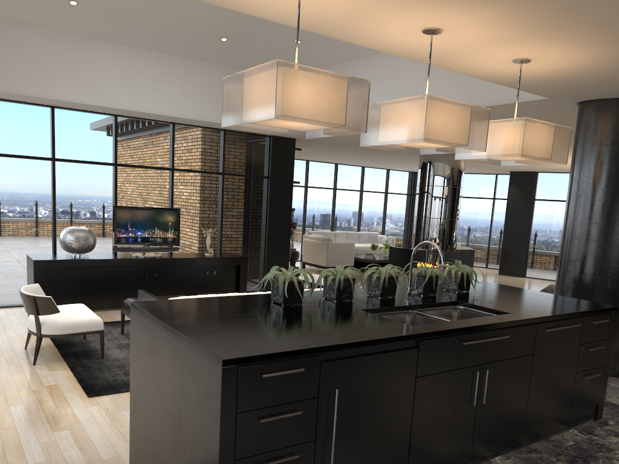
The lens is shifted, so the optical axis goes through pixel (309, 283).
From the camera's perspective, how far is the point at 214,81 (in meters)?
7.79

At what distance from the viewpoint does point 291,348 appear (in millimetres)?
2259

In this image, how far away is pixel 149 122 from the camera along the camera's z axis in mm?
7996

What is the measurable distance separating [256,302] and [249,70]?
1.30 m

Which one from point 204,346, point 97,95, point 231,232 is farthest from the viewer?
point 231,232

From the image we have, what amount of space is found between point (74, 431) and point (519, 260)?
12.6m

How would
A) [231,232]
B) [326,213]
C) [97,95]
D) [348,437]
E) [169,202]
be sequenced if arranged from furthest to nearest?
1. [326,213]
2. [231,232]
3. [169,202]
4. [97,95]
5. [348,437]

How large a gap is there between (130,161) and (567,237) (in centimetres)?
601

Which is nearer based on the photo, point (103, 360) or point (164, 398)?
point (164, 398)

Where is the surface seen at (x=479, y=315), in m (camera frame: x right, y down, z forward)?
(1.12, 0.22, 3.52)

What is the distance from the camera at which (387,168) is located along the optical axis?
617 inches

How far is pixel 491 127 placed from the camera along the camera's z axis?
362 cm

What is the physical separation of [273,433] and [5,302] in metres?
6.45

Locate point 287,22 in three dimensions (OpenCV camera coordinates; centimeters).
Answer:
(-13, -156, 320)

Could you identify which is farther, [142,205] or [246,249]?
[246,249]

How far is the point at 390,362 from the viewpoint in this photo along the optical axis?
257cm

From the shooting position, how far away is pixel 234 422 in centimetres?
212

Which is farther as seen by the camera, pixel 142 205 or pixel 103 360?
pixel 142 205

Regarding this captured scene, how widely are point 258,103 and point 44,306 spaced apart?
11.4 ft

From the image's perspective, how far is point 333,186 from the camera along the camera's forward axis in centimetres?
1504

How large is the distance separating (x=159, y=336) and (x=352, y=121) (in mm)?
1421

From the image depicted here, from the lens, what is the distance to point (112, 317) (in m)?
7.06

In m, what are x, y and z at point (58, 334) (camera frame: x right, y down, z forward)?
(-2.37, 0.48, 5.04)
